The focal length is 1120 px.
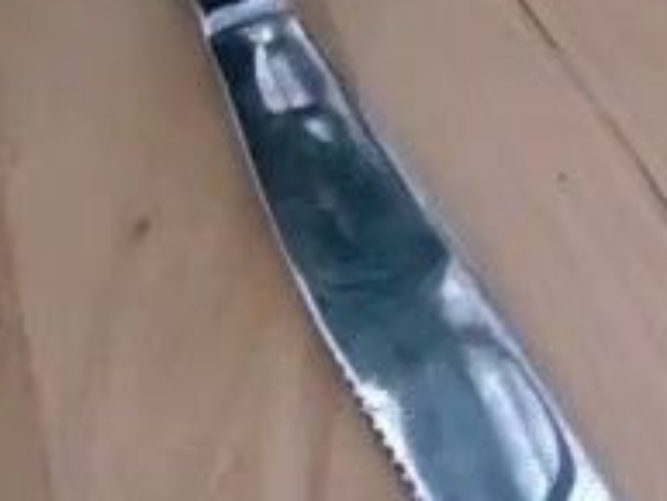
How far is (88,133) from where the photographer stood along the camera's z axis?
0.413ft

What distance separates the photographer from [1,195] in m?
0.122

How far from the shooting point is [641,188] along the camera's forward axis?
0.371 ft

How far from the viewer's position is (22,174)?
4.85 inches

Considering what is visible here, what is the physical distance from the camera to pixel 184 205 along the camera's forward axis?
12.2cm

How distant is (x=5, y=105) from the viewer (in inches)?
5.03

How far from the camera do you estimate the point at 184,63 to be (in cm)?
13.0

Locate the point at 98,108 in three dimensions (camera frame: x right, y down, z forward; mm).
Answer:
(-25, -15, 127)

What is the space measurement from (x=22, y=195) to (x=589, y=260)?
5.9 cm

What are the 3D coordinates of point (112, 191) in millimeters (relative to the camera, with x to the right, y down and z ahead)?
(-22, -6, 122)

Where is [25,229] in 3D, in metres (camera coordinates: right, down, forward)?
(-0.031, -0.002, 0.120)

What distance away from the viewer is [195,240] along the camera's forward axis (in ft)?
0.392

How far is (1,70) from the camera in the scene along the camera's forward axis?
0.130 metres
